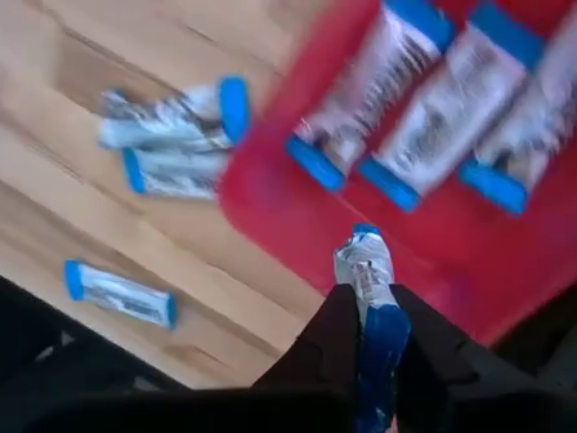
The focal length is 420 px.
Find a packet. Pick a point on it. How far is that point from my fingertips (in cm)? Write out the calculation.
Where the fingertips would meet: at (379, 302), depth: about 10.9 cm
Packet: at (464, 96), depth: about 17.6 cm
Forward = object depth - fingertip depth = 17.6 - 10.9 = 6.7 cm
Right of the fingertips: about 4.2 cm
Down from the fingertips: about -7.6 cm
Total distance = sqrt(forward^2 + right^2 + down^2) = sqrt(6.7^2 + 4.2^2 + (-7.6)^2) = 11.0 cm
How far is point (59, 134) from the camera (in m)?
0.258
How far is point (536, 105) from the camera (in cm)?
17.5
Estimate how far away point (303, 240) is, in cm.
18.8
